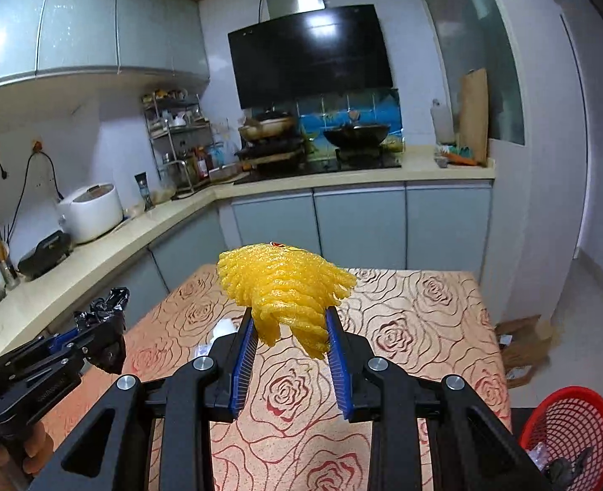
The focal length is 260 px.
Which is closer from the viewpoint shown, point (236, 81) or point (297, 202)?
point (297, 202)

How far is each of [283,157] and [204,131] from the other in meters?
0.749

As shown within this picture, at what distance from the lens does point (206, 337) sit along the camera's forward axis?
0.403 metres

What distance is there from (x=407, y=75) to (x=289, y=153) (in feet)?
2.797

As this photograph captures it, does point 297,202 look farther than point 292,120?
No

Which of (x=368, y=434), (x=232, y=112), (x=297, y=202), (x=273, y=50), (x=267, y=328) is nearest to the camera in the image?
(x=267, y=328)

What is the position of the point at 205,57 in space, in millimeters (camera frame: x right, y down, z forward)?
(-604, -1232, 1270)

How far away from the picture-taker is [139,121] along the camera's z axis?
1046 mm

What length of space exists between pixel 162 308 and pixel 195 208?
54.1cm

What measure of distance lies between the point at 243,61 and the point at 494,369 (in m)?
1.621

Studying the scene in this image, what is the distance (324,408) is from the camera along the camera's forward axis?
26.1 centimetres

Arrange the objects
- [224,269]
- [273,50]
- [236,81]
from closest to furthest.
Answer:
[224,269], [273,50], [236,81]

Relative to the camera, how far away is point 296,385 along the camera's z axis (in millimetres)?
298

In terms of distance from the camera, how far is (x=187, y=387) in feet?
0.202

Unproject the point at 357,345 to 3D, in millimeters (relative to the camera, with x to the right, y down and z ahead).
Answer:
(21, 36, 88)

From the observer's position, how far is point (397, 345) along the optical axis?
32.8 centimetres

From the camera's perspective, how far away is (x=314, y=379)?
30.3cm

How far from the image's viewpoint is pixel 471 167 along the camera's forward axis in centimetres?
83.6

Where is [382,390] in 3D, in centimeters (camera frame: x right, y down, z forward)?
(2.4, 4.2, 6.4)

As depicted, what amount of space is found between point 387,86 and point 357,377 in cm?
142.1

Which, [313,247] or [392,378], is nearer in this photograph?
[392,378]

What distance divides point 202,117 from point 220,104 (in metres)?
0.171

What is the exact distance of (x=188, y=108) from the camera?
4.268 ft
